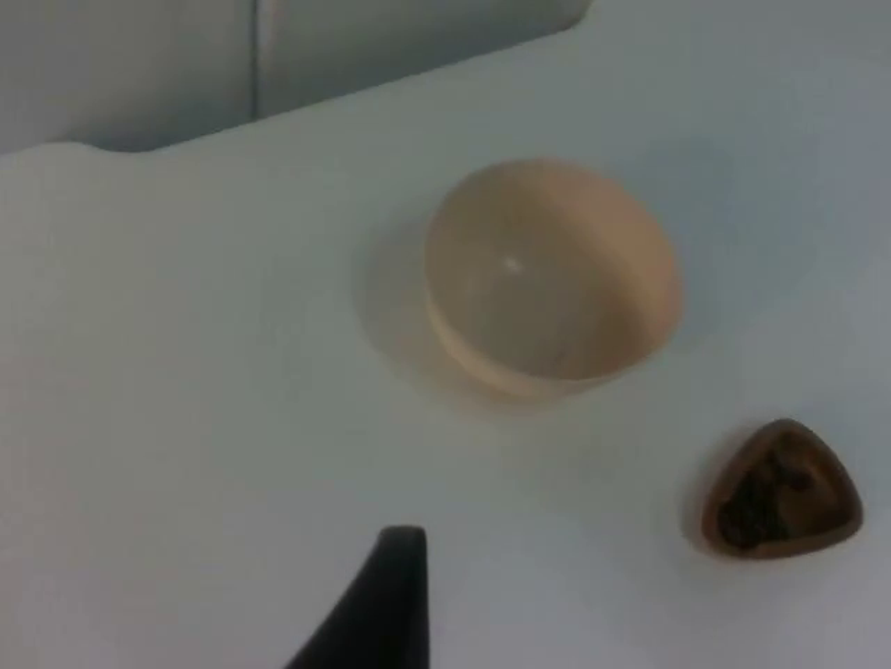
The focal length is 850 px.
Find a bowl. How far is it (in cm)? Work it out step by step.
Pixel: (552, 278)
Edge pixels: (427, 305), (670, 244)
Span in the image = √((670 - 427)² + (305 - 244)²) = 251 px
Real span ≈ 14.5 cm
Depth = focal length × real span / span in the image = 850 × 14.5 / 251 = 49.1 cm
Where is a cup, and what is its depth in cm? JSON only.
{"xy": [780, 491], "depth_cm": 49.8}
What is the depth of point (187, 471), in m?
0.446
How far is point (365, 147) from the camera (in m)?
0.570
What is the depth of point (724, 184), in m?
0.611
